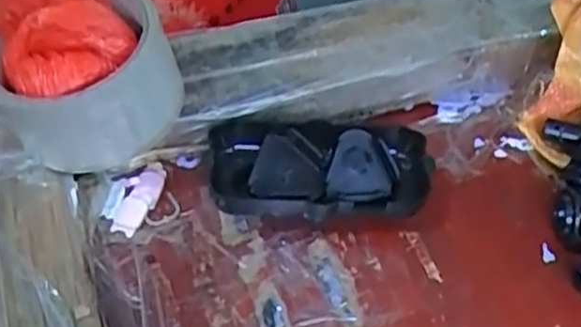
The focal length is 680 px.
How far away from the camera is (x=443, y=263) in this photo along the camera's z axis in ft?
1.089

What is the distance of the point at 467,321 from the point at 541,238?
64 mm

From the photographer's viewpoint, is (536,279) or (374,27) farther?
(374,27)

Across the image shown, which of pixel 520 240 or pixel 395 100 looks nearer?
pixel 520 240

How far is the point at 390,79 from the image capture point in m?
0.377

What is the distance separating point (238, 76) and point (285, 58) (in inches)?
1.14

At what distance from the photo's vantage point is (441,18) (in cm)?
40.0

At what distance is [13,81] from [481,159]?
0.805ft

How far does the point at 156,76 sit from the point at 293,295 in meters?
0.122

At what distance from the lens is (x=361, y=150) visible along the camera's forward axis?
13.76 inches

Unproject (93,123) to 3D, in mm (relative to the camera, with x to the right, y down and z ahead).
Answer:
(-88, -18, 307)

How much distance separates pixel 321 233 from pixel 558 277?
0.118m

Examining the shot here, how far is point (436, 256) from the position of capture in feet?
1.097

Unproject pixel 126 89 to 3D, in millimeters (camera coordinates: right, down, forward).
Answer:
(-74, -33, 311)

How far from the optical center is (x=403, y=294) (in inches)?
12.58

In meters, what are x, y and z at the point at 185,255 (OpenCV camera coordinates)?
(-0.051, 0.045, 0.334)

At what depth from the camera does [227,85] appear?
1.207 feet

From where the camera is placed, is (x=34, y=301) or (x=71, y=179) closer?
(x=34, y=301)

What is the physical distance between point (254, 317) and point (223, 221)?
56mm

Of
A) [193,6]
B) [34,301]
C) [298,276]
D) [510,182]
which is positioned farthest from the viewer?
[193,6]

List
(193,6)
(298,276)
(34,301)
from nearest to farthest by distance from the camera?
(34,301) → (298,276) → (193,6)

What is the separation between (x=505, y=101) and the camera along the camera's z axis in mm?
399

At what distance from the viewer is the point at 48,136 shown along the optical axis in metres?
0.325
